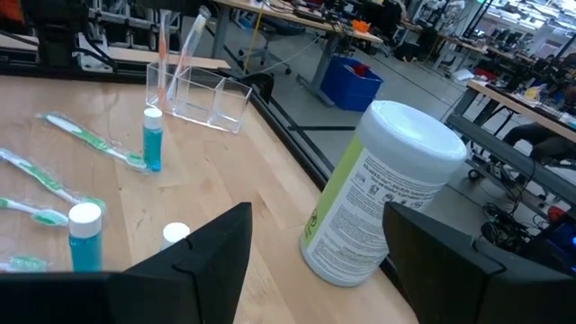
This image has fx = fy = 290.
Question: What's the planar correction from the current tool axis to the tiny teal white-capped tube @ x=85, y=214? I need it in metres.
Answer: 0.178 m to the left, 0.066 m down

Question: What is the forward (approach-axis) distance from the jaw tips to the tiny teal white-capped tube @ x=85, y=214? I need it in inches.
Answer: about 4.3 in

